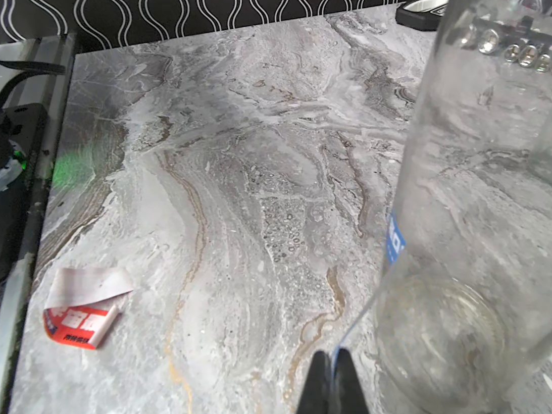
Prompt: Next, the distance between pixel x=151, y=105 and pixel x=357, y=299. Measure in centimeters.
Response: ~28.5 centimeters

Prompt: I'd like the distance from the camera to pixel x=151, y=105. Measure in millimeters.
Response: ~369 millimeters

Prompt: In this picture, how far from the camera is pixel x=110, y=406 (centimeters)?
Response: ~18.3 centimeters

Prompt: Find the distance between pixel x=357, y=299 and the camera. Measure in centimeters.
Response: ~20.0 centimeters

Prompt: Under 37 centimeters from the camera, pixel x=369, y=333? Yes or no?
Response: Yes

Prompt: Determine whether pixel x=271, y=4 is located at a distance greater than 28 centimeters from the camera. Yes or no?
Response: Yes

